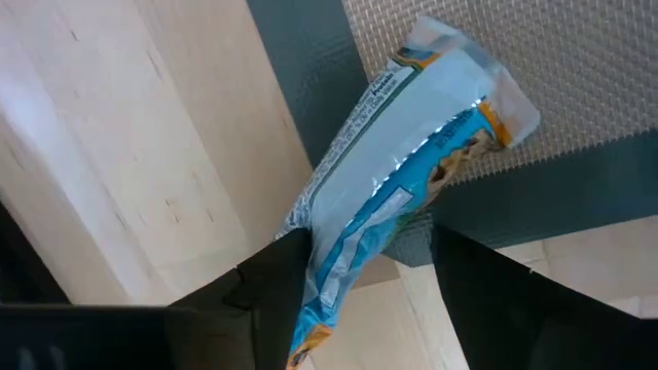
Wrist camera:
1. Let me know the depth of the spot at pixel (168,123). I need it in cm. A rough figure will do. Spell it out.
Eleven centimetres
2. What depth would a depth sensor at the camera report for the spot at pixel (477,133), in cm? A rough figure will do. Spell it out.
Eight centimetres
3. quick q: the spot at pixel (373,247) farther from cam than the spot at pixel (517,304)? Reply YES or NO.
YES
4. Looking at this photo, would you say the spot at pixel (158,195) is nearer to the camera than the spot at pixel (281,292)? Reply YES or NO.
NO
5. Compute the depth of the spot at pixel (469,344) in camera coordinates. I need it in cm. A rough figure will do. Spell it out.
Eight centimetres
